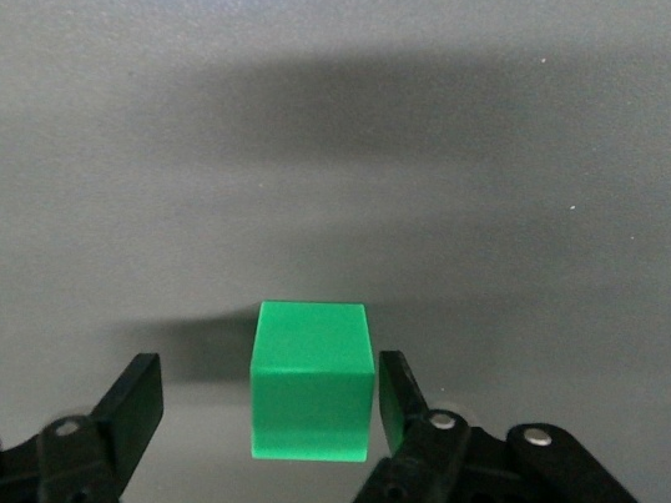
The breadth of the green cube is about 3.3 cm.
The range from the camera to the green cube is 13.1 cm.
